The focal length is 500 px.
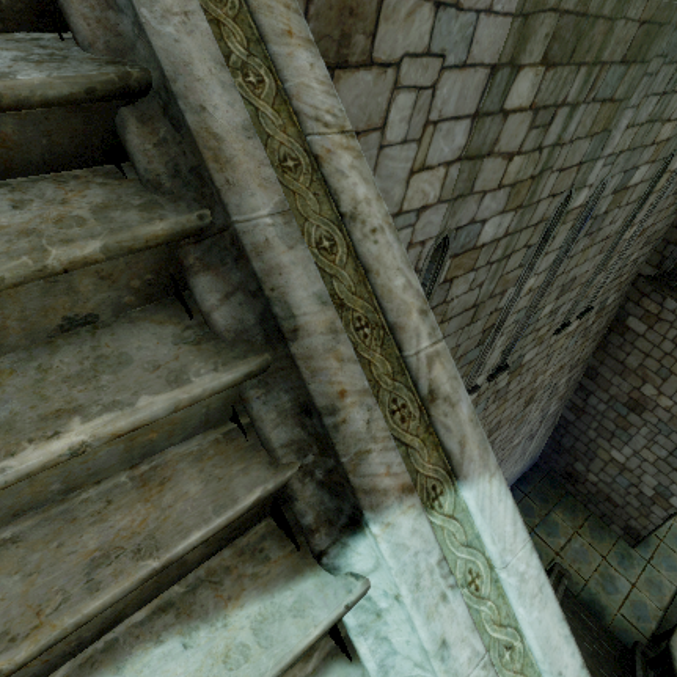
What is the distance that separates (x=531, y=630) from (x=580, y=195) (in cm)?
547

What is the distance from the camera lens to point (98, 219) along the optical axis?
133 cm

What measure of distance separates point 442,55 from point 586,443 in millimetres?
14281

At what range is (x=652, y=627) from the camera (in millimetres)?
12823

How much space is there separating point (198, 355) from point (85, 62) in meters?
0.84

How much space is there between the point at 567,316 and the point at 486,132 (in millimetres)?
6950

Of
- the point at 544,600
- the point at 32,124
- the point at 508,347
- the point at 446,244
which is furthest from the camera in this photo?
the point at 508,347

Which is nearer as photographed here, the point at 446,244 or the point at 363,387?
the point at 363,387

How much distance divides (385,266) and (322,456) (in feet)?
2.04

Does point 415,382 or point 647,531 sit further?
point 647,531

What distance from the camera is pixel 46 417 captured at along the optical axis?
119cm

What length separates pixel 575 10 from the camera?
345 centimetres

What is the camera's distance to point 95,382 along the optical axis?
4.21 feet

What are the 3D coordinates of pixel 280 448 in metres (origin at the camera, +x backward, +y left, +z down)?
(-1.47, 0.16, 0.32)

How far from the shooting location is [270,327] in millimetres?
1442

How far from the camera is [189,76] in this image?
1.38 m

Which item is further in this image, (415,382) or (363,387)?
(415,382)

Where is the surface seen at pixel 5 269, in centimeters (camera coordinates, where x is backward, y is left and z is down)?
(-116, 73, -15)

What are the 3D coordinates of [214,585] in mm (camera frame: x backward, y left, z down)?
(-1408, 336, 680)

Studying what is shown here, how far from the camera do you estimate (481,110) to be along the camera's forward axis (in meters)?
3.47

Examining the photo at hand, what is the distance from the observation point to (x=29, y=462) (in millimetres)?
1126

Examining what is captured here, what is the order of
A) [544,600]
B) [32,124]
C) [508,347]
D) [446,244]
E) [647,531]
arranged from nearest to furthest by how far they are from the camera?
[32,124] → [544,600] → [446,244] → [508,347] → [647,531]

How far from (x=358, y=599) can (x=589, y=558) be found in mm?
15551
